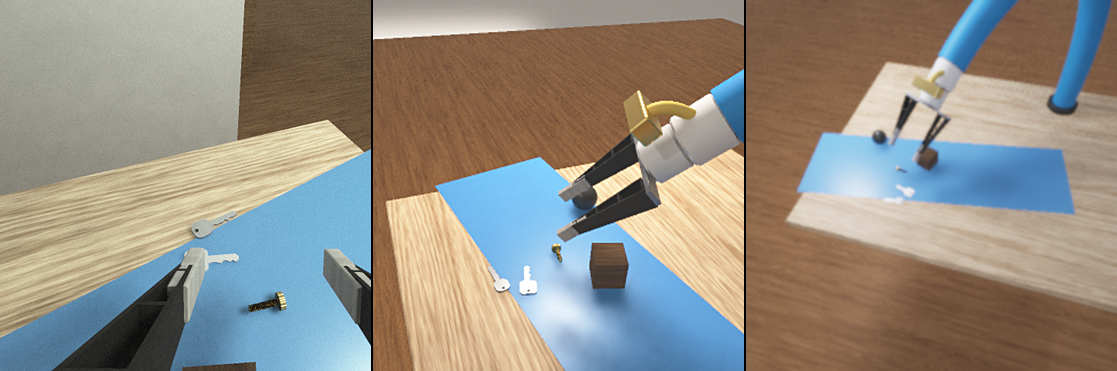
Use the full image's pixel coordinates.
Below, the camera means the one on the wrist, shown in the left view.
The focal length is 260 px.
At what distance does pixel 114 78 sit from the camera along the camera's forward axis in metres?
0.616

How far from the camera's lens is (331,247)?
0.748ft

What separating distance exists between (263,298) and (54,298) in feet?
0.557

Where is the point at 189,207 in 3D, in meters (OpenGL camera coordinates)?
(0.007, -0.024, -0.283)

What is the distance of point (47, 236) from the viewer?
281mm

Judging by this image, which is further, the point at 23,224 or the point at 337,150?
the point at 337,150

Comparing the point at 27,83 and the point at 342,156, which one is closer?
the point at 342,156

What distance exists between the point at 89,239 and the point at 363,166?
1.067ft

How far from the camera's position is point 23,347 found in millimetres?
216

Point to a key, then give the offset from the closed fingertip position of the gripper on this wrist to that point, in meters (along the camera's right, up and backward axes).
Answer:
(208,226), offset (-0.021, 0.004, -0.116)

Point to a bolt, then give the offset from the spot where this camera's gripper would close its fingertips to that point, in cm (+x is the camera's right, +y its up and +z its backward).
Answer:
(270, 304), offset (2.2, -5.0, -5.3)

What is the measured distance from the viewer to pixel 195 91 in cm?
67.7

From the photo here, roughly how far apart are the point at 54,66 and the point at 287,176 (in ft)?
1.694

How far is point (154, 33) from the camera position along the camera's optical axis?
56.7cm

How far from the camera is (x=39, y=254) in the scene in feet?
0.881

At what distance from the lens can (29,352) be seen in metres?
0.213

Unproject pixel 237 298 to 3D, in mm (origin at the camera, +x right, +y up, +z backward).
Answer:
(45, -95, -212)

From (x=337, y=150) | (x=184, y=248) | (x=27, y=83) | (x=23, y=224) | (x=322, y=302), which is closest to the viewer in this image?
(x=322, y=302)
